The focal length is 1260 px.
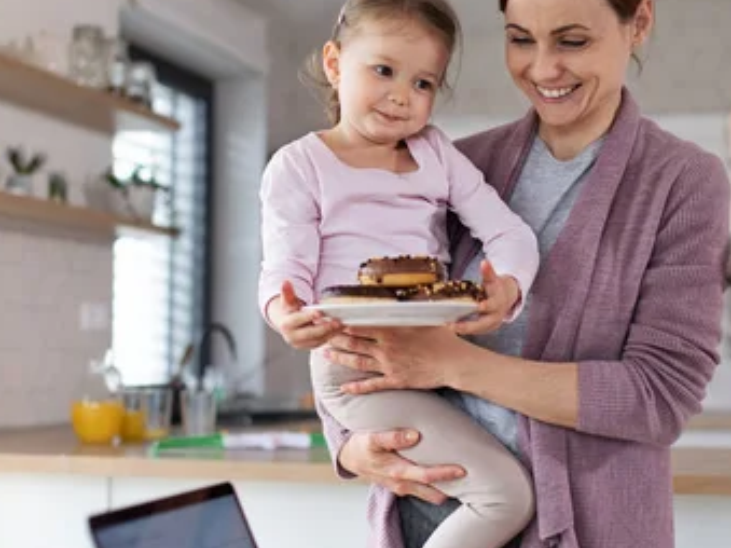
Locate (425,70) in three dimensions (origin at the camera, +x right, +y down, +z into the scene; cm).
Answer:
(9, -29, 179)

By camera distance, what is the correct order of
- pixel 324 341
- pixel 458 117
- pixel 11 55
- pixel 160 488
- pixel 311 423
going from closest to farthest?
pixel 324 341, pixel 160 488, pixel 11 55, pixel 311 423, pixel 458 117

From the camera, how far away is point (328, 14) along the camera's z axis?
623cm

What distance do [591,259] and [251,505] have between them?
167cm

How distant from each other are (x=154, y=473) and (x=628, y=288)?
167 centimetres

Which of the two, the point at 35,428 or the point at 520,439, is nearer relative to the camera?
the point at 520,439

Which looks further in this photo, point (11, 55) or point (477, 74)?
point (477, 74)

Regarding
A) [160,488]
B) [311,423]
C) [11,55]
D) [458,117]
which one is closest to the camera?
[160,488]

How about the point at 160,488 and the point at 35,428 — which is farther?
the point at 35,428

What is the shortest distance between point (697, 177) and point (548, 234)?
20 cm

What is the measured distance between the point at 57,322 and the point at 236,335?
1871 millimetres

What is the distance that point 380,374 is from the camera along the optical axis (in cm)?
167

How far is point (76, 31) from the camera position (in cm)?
427

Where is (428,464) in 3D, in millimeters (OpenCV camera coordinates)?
(80, 245, 1606)

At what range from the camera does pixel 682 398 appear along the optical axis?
154cm

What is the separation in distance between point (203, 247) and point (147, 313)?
0.73 metres

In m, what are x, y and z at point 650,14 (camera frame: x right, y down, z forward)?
(0.37, -0.34, 1.64)

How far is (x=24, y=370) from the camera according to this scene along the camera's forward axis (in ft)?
14.0

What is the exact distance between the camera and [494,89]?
6.28 m

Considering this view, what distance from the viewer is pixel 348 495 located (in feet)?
9.70

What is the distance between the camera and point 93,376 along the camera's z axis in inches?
186

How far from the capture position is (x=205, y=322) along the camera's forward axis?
623cm

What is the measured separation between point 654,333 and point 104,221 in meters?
3.10
